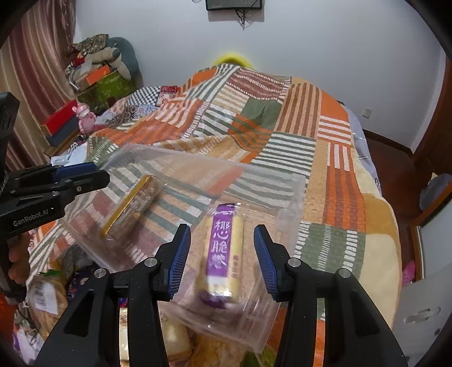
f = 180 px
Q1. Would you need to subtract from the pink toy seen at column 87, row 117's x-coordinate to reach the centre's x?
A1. no

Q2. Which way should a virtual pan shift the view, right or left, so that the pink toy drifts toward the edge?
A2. right

